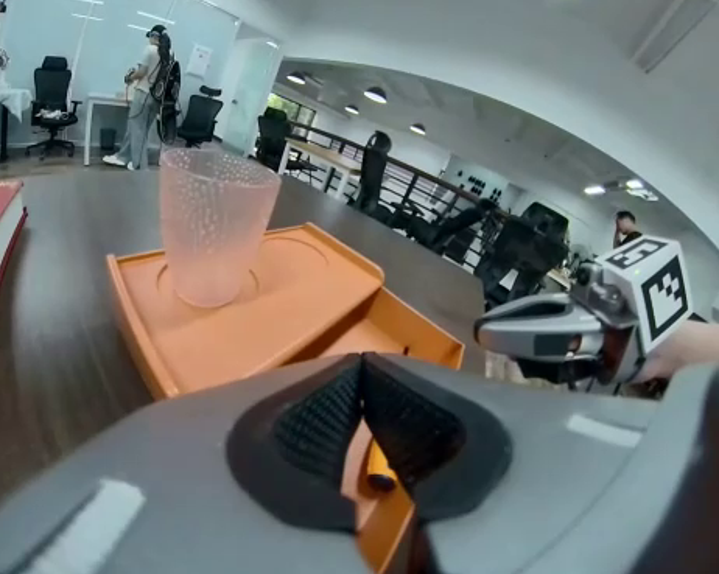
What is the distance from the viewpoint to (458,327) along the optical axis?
407 millimetres

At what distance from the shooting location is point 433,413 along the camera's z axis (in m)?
0.071

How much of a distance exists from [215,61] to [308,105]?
97.55 inches

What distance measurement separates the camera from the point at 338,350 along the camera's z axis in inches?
10.16

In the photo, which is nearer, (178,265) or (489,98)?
(178,265)

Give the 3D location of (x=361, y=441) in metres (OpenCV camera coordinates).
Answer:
(0.002, 0.131, 0.189)

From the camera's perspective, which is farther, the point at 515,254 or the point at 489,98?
the point at 489,98

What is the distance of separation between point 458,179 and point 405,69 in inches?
89.87

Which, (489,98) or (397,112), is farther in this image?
(397,112)

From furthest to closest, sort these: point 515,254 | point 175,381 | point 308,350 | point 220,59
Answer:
point 220,59, point 515,254, point 308,350, point 175,381

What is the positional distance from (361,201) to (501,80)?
2089mm

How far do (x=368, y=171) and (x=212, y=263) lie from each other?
1.968 metres

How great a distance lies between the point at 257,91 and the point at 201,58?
121.4cm

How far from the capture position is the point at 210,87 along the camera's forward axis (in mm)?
2340

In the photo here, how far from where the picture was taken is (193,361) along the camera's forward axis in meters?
0.118

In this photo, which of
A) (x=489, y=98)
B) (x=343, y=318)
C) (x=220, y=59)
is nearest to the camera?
(x=343, y=318)

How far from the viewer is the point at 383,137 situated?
5.617ft

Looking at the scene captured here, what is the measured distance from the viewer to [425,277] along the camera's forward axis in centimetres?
52.8

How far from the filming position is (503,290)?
175.0cm

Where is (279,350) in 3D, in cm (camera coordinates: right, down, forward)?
(-5.3, 4.4, 15.4)

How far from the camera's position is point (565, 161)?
2.748 meters

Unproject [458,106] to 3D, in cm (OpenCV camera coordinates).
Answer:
(176.3, -305.0, 314.7)

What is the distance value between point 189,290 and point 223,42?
14.719ft
